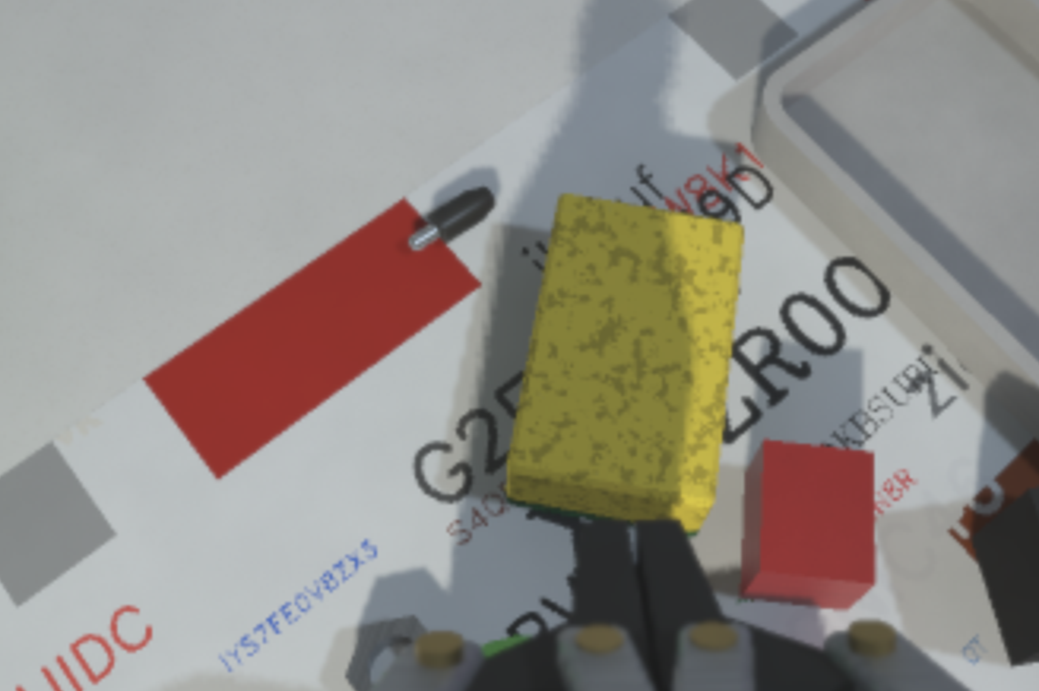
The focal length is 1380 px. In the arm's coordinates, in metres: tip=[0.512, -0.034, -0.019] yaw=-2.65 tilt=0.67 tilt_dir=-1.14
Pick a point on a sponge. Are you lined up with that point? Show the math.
Sponge: pixel (628, 366)
Spot straight below the gripper: (589, 677)
Offset right in the picture ≈ 0.027 m
Offset up in the picture ≈ 0.115 m
Picture right, in the arm's axes = (cos(yaw), sin(yaw)) = (cos(-2.65), sin(-2.65)) = (-0.882, -0.472)
Picture up, in the arm's axes = (-sin(yaw), cos(yaw)) = (0.472, -0.882)
Move = offset right · picture right + offset up · picture up = 0.027 · (-0.882, -0.472) + 0.115 · (0.472, -0.882) = (0.030, -0.114) m
Target = tip + move = (0.512, -0.034) + (0.030, -0.114) = (0.542, -0.148) m
Distance to move = √(0.030² + (-0.114)²) = 0.118 m
Lined up (within 0.02 m)? 0.118 ≥ 0.02, so no
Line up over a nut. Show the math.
Nut: pixel (375, 645)
Spot straight below the gripper: (589, 677)
Offset right in the picture ≈ -0.049 m
Offset up in the picture ≈ 0.038 m
Picture right, in the arm's axes = (cos(yaw), sin(yaw)) = (cos(-2.65), sin(-2.65)) = (-0.882, -0.472)
Picture up, in the arm's axes = (-sin(yaw), cos(yaw)) = (0.472, -0.882)
Move = offset right · picture right + offset up · picture up = -0.049 · (-0.882, -0.472) + 0.038 · (0.472, -0.882) = (0.061, -0.010) m
Target = tip + move = (0.512, -0.034) + (0.061, -0.010) = (0.573, -0.044) m
Distance to move = √(0.061² + (-0.010)²) = 0.062 m
Lined up to begin with (within 0.02 m)? 0.062 ≥ 0.02, so no
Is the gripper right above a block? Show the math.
Block: pixel (809, 524)
Spot straight below the gripper: (589, 677)
Offset right in the picture ≈ 0.077 m
Offset up in the picture ≈ 0.066 m
Picture right, in the arm's axes = (cos(yaw), sin(yaw)) = (cos(-2.65), sin(-2.65)) = (-0.882, -0.472)
Picture up, in the arm's axes = (-sin(yaw), cos(yaw)) = (0.472, -0.882)
Move = offset right · picture right + offset up · picture up = 0.077 · (-0.882, -0.472) + 0.066 · (0.472, -0.882) = (-0.037, -0.095) m
Target = tip + move = (0.512, -0.034) + (-0.037, -0.095) = (0.475, -0.129) m
Distance to move = √((-0.037)² + (-0.095)²) = 0.102 m
Lined up (within 0.02 m)? 0.102 ≥ 0.02, so no
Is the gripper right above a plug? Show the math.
Plug: pixel (454, 217)
Spot straight below the gripper: (589, 677)
Offset right in the picture ≈ -0.028 m
Offset up in the picture ≈ 0.179 m
Picture right, in the arm's axes = (cos(yaw), sin(yaw)) = (cos(-2.65), sin(-2.65)) = (-0.882, -0.472)
Picture up, in the arm's axes = (-sin(yaw), cos(yaw)) = (0.472, -0.882)
Move = offset right · picture right + offset up · picture up = -0.028 · (-0.882, -0.472) + 0.179 · (0.472, -0.882) = (0.109, -0.145) m
Target = tip + move = (0.512, -0.034) + (0.109, -0.145) = (0.621, -0.179) m
Distance to move = √(0.109² + (-0.145)²) = 0.181 m
Lined up (within 0.02 m)? 0.181 ≥ 0.02, so no
